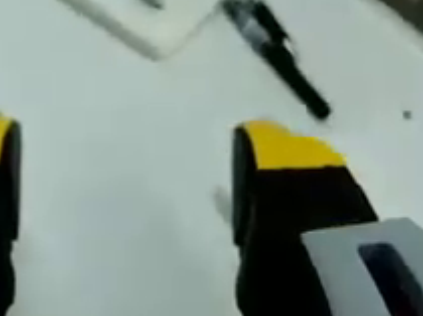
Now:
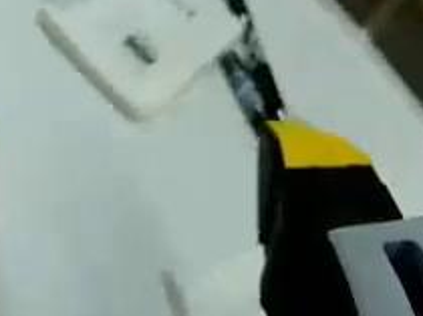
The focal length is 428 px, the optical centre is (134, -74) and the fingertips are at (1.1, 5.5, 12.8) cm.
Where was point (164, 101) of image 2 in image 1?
[177, 41]
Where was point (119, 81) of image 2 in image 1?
[134, 24]
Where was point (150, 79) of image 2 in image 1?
[161, 22]
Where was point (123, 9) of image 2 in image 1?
out of view
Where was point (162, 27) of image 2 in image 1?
out of view
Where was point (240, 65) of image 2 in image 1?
[241, 6]
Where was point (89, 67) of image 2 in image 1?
[104, 16]
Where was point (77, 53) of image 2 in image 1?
[91, 6]
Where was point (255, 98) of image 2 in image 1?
[260, 32]
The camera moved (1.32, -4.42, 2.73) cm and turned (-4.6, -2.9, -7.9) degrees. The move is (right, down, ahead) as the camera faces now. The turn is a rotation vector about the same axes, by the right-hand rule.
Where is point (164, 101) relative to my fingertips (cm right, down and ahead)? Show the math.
Match in image 1: (177, 41)
Lens distortion: too large to triangulate
Depth ≈ 21.4 cm
Right of the camera ≈ 1.6 cm
Down from the camera ≈ 9.3 cm
Offset = (right, down, depth) − fingertips = (1.6, 9.3, 21.4) − (1.1, 5.5, 12.8) = (0.5, 3.8, 8.6) cm
Between the fingers? no
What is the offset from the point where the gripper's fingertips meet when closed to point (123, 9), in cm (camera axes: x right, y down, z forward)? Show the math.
Match in image 1: out of view, so can't triangulate
Depth ≈ 25.8 cm
Right of the camera = (x − centre x) × depth / focal length = (123 − 134) × 25.8 / 428 = -0.7 cm
Down from the camera = (y − centre y) × depth / focal length = (9 − (-74)) × 25.8 / 428 = 5.0 cm
Offset = (right, down, depth) − fingertips = (-0.7, 5.0, 25.8) − (1.1, 5.5, 12.8) = (-1.8, -0.5, 13.0) cm
Between the fingers? no
